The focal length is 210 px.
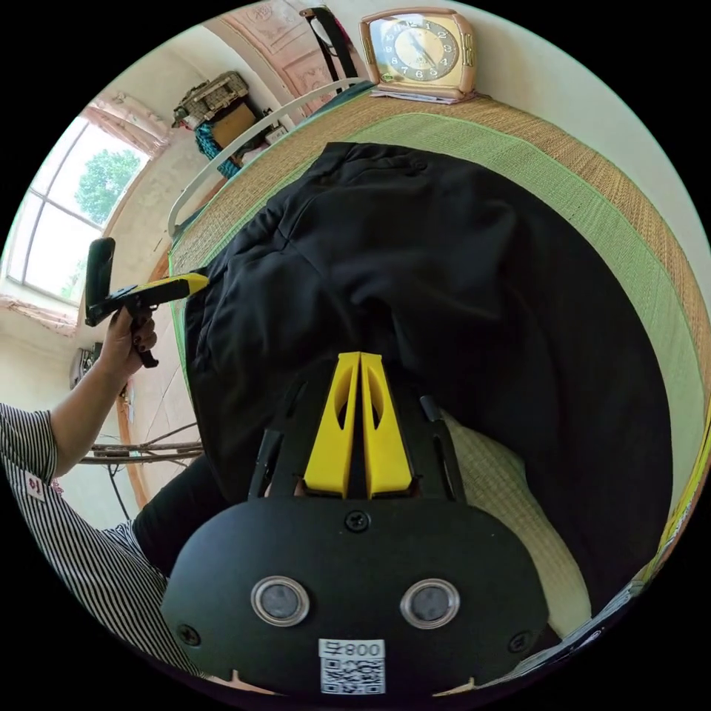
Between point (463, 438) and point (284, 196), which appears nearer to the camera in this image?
point (463, 438)

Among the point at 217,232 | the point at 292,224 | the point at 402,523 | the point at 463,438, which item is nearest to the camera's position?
the point at 402,523

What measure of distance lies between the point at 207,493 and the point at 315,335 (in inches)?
13.63

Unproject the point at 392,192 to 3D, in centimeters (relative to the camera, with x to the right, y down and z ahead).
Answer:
(4.2, -21.4, 21.0)

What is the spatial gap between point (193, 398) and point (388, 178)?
0.44m

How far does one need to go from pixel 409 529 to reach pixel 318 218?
1.011ft

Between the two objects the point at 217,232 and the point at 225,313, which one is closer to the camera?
the point at 225,313

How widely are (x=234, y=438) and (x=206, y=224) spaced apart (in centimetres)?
62.8

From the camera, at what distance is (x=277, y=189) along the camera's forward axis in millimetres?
346

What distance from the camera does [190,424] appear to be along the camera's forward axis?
3.769 ft

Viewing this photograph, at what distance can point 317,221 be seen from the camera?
0.769 feet

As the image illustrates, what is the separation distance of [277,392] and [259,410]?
0.118 ft

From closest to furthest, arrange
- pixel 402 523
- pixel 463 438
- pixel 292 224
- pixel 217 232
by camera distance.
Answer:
pixel 402 523
pixel 463 438
pixel 292 224
pixel 217 232

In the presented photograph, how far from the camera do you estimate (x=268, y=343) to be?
0.23m

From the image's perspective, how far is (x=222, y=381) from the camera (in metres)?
0.25

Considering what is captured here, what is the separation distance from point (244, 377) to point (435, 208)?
1.045 feet

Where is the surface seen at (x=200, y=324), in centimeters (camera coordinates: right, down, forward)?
(-27.9, -6.5, 29.8)

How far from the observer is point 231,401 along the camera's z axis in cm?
24.6

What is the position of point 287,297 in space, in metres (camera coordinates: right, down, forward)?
(-0.086, -0.077, 0.232)

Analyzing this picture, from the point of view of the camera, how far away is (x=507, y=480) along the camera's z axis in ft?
0.52

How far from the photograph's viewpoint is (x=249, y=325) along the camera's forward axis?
246 millimetres

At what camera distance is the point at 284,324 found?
22.7 centimetres

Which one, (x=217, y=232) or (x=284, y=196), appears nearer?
(x=284, y=196)
